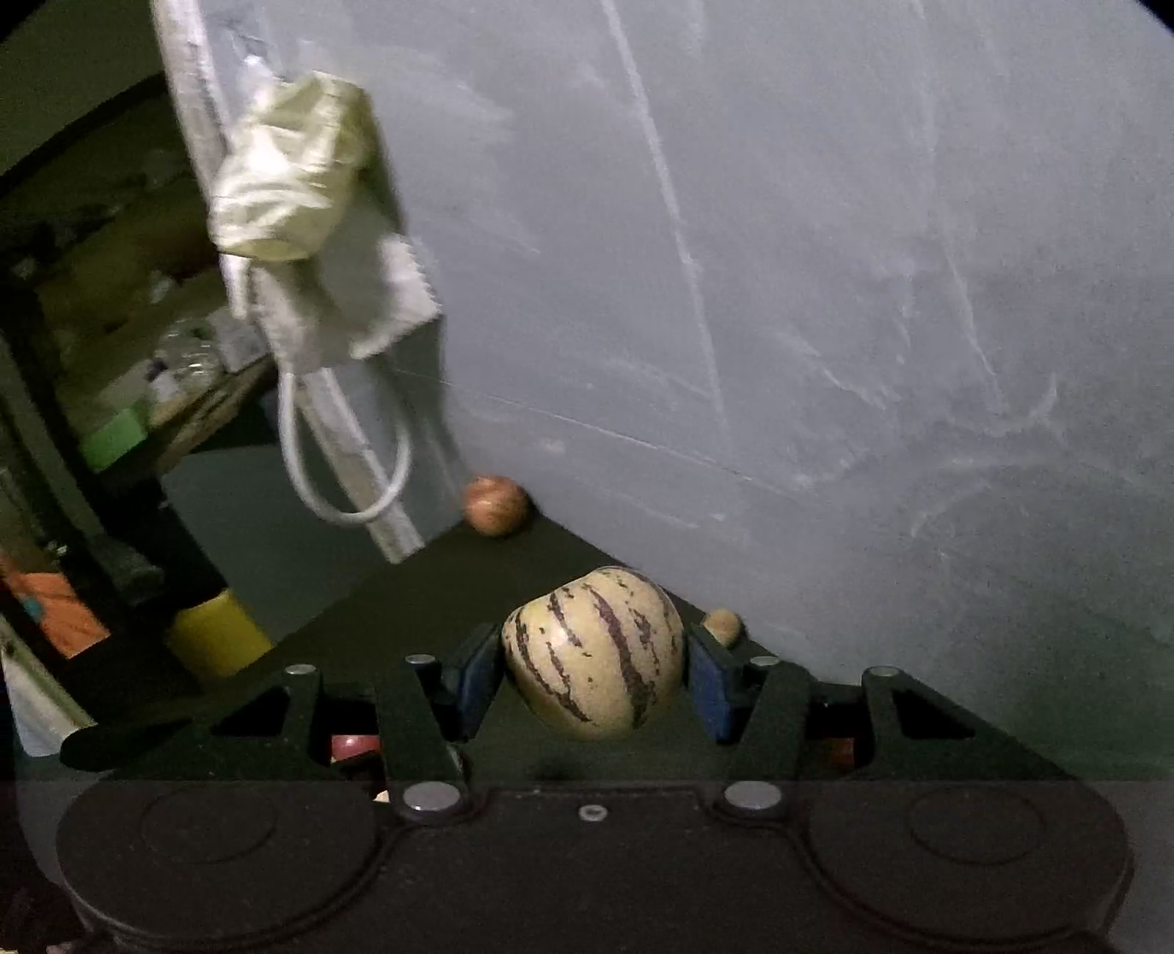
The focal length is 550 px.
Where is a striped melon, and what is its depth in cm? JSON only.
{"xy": [593, 650], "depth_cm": 12.5}
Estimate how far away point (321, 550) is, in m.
1.150
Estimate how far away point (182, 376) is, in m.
1.521
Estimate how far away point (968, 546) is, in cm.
19.6
